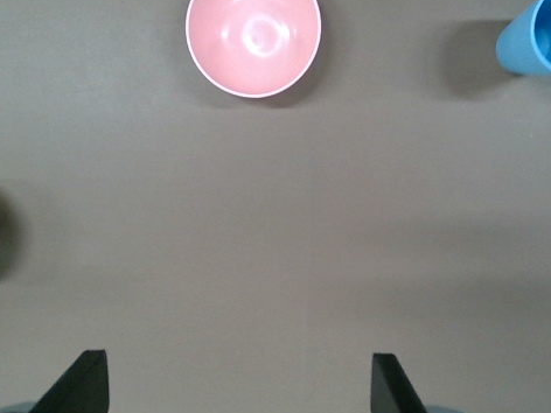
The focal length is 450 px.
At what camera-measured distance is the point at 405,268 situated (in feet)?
1.736

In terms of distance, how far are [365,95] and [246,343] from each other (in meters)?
0.328

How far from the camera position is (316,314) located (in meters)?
0.546

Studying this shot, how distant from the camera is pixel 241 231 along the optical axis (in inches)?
21.07

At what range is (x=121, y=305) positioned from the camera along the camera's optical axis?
0.563m

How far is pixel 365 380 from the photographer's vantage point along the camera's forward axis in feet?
1.828

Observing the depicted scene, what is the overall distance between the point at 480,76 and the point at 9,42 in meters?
0.535

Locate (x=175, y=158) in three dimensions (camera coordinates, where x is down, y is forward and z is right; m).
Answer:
(-0.057, 0.526, -0.117)

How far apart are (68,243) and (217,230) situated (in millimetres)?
188

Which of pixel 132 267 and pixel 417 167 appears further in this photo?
pixel 132 267

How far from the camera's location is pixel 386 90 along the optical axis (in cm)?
49.6

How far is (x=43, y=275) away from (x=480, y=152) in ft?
1.782

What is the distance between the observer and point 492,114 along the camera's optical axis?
49.3 cm

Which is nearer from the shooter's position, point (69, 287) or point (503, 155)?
point (503, 155)

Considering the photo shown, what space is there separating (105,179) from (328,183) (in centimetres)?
26.4

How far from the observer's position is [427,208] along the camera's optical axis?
515 millimetres

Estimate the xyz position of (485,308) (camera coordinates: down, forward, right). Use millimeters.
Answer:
(120, 531, 246)

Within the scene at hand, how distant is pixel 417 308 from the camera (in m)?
0.537

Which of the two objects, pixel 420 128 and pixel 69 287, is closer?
pixel 420 128

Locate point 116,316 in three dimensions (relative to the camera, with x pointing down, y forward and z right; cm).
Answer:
(13.8, 56.6, -20.0)

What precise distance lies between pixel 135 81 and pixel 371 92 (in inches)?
10.54
